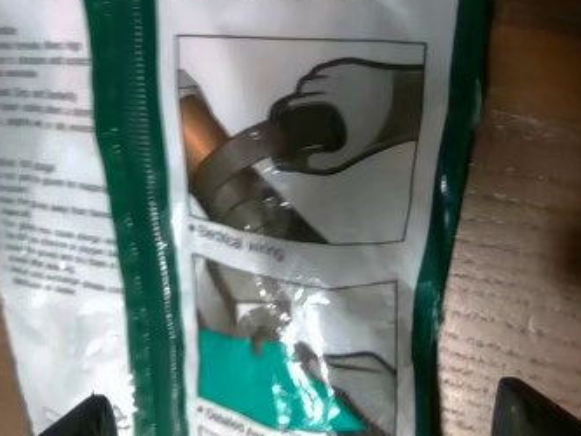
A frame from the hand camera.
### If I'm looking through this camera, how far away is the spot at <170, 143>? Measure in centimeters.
12.3 cm

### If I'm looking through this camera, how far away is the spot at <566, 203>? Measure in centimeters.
10.5 cm

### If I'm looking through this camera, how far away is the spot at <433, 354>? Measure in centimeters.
12.5 cm

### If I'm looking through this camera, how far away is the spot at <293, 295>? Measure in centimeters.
11.9 cm

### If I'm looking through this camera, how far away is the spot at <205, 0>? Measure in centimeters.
11.1 cm

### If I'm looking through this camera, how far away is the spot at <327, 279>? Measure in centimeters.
11.5 cm

